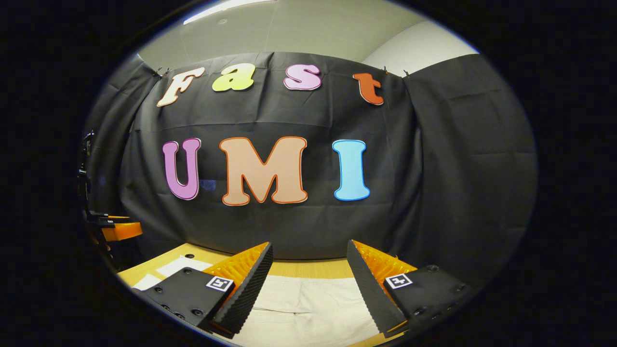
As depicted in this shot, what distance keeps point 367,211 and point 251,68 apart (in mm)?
1007

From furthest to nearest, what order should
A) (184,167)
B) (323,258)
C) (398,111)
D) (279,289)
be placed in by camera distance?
(398,111)
(323,258)
(184,167)
(279,289)

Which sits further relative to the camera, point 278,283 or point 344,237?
point 344,237

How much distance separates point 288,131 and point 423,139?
2.471 ft

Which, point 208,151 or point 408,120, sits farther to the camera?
point 408,120

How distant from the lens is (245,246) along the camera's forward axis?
1.950 feet

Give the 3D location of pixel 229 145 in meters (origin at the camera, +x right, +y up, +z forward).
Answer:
(-0.319, 0.148, 0.549)

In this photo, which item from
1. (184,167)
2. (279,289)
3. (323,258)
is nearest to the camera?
(279,289)

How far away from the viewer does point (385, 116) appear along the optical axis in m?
0.70

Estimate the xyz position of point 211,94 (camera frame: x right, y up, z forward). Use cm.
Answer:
(-49.1, 47.6, 54.7)

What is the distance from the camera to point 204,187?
1.768 feet

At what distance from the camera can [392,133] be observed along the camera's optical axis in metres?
0.69

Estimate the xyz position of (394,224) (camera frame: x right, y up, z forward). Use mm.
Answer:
(421, -263, 644)

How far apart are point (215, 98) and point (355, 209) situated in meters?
0.89

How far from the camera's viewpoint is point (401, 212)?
0.64 m

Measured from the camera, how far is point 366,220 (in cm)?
62.1

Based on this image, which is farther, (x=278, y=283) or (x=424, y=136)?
(x=424, y=136)

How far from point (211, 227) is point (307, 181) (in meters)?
0.50

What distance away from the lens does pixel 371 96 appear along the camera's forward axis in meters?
0.69

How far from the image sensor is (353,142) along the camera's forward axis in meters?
0.65

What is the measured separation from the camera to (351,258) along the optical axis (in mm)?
130

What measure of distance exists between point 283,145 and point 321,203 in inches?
12.01

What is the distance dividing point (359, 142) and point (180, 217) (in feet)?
3.17
